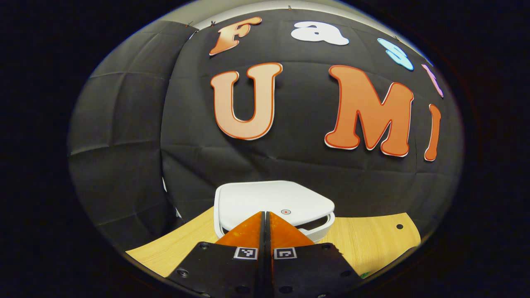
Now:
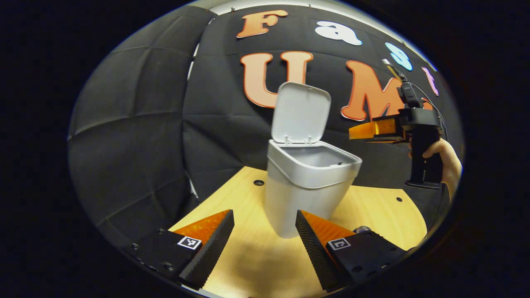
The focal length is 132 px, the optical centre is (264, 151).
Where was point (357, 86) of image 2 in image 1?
[345, 101]
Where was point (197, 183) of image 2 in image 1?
[180, 208]
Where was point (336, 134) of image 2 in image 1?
[322, 168]
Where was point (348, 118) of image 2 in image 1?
[335, 147]
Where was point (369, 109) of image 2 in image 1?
[364, 132]
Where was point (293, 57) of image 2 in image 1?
[260, 72]
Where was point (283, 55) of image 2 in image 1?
[249, 71]
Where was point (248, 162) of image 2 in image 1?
hidden
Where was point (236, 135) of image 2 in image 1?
[210, 167]
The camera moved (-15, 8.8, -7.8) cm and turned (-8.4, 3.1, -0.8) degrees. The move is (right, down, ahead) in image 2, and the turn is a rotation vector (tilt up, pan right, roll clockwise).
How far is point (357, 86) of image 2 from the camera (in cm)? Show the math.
In image 1: (345, 101)
Lens distortion: too large to triangulate
Estimated depth ≈ 39.5 cm
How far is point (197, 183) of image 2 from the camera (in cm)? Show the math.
In image 1: (180, 208)
Lens distortion: too large to triangulate
Estimated depth ≈ 78.0 cm
